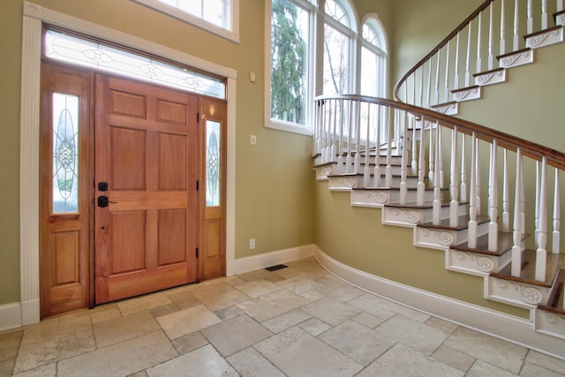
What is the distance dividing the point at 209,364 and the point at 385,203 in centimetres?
195

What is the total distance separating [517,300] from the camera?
5.81 ft

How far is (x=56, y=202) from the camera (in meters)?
2.14

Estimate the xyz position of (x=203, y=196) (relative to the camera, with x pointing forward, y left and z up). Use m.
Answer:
(2.89, 0.88, -0.09)

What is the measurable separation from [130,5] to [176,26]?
404mm

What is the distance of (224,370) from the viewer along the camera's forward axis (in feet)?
4.99

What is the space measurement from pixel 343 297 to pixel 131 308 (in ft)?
6.34

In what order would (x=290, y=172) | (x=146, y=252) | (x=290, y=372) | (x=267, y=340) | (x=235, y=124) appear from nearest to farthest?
(x=290, y=372) < (x=267, y=340) < (x=146, y=252) < (x=235, y=124) < (x=290, y=172)

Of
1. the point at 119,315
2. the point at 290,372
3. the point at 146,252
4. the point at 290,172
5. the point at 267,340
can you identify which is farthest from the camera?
the point at 290,172

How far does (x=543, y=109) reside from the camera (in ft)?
8.99

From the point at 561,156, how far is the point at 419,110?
3.19 feet

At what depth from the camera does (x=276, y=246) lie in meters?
3.51

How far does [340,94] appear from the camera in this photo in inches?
124

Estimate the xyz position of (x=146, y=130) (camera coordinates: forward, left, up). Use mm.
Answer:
(2531, 1332, 569)

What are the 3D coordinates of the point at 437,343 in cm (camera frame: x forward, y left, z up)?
(178, -106, -106)

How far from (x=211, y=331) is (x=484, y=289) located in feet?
6.67

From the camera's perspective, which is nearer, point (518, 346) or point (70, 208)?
point (518, 346)

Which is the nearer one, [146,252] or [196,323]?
[196,323]

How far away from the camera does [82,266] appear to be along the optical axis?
2.24 m

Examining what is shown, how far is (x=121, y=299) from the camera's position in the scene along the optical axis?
2.41 m

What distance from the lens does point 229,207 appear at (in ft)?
9.95

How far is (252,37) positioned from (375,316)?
3294 millimetres

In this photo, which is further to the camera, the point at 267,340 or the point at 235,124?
the point at 235,124
